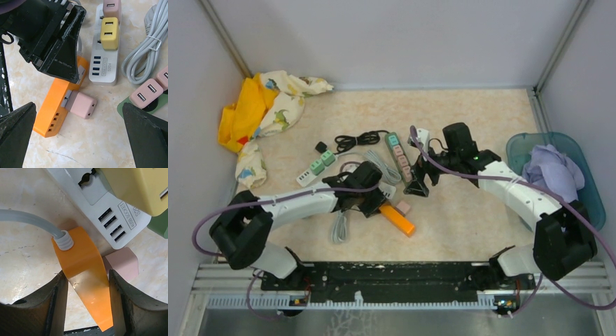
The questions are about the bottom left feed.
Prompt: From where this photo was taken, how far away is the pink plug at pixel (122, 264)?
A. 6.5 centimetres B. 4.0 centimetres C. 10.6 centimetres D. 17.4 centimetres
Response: D. 17.4 centimetres

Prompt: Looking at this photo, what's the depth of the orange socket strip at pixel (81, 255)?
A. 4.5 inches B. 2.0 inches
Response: A. 4.5 inches

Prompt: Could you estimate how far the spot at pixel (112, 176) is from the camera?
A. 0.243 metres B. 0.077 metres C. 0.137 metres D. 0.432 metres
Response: B. 0.077 metres

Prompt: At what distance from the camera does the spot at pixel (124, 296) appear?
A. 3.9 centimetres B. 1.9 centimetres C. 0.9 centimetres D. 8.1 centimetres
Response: D. 8.1 centimetres

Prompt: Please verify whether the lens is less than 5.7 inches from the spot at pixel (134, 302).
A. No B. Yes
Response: B. Yes

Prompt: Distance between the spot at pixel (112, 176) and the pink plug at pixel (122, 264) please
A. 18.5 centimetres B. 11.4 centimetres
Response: B. 11.4 centimetres

